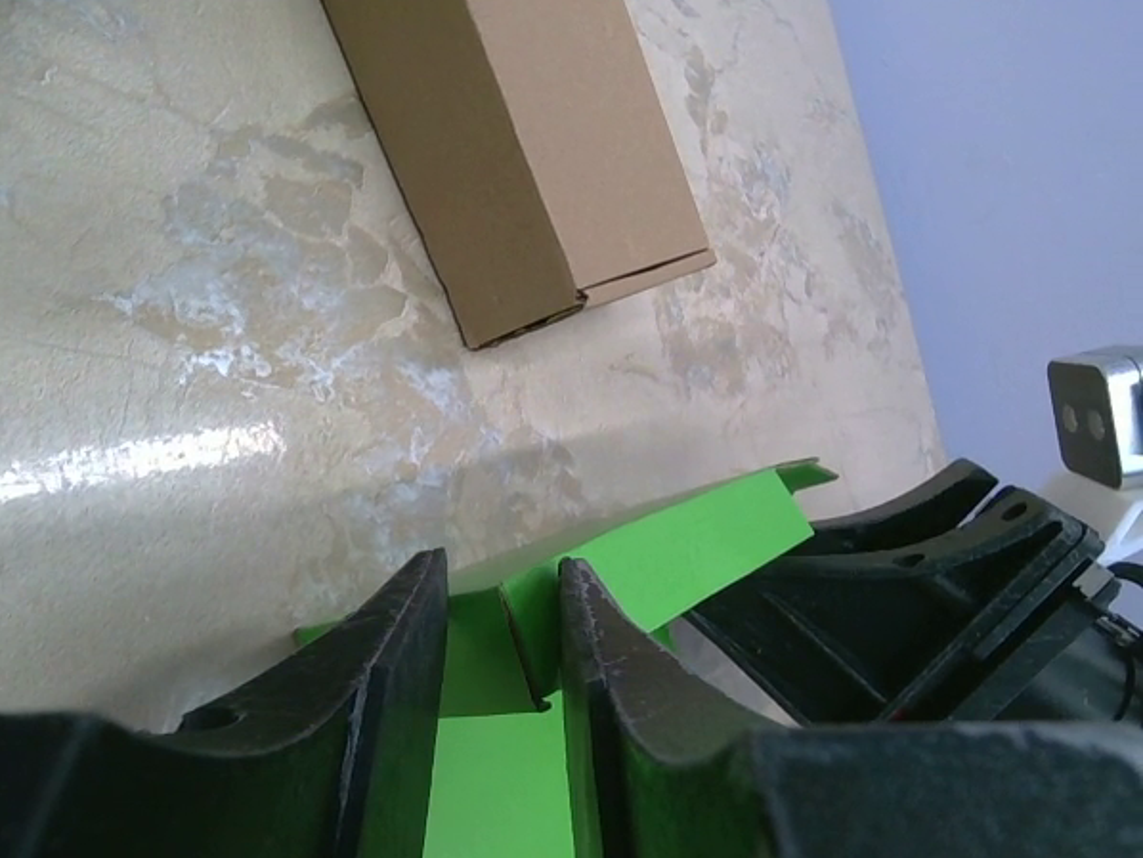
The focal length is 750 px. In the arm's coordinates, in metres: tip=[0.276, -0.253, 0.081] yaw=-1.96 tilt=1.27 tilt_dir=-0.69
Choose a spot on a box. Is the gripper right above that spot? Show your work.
Box: at (507, 96)
Going straight down, the gripper lands at: (502, 574)
Gap right in the image ≈ 0.013 m
Gap up in the image ≈ 0.137 m
Image right, in the arm's axes = (cos(yaw), sin(yaw)) = (cos(-1.96), sin(-1.96)) = (-0.379, -0.925)
Image up, in the arm's axes = (-sin(yaw), cos(yaw)) = (0.925, -0.379)
Move = gap right * image right + gap up * image up = 0.013 * (-0.379, -0.925) + 0.137 * (0.925, -0.379) = (0.122, -0.064) m
Goal = tip + move = (0.276, -0.253) + (0.122, -0.064) = (0.398, -0.317) m
Length of the move = sqrt(0.122^2 + (-0.064)^2) = 0.138 m
Lined up (within 0.02 m)? 0.138 >= 0.02, so no
